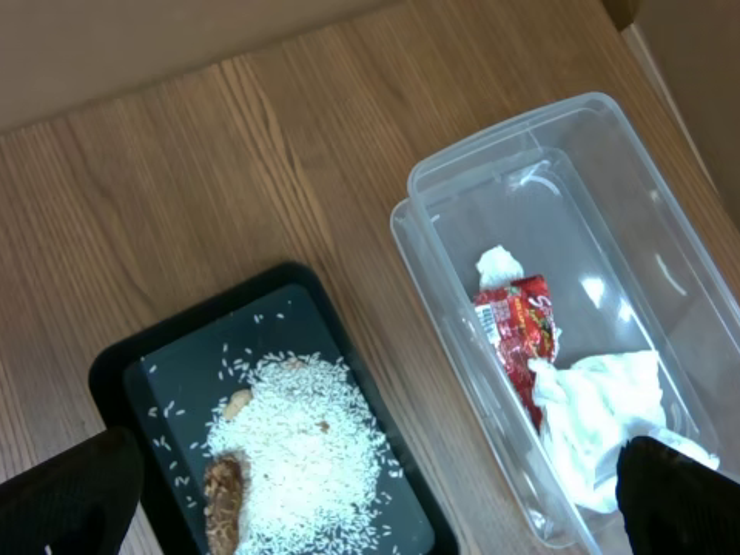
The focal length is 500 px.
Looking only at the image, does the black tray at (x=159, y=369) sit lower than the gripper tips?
No
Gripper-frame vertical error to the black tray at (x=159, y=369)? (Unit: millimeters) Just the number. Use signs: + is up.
-170
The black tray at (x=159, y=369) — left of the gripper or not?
Yes
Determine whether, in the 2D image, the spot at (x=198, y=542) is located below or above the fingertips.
Below
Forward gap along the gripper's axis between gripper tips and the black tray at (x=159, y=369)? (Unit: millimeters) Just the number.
259
